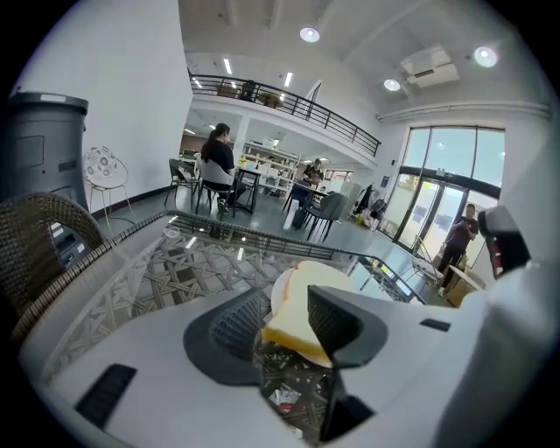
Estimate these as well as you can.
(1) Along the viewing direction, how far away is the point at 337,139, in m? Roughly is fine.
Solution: 3.95 m
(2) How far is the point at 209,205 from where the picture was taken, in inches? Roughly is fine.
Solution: 76 in
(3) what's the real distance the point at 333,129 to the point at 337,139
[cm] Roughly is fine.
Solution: 51 cm
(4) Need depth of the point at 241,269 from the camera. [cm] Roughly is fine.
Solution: 22 cm
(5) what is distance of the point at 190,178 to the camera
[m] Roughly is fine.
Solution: 1.73 m
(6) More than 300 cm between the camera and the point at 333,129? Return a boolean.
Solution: true
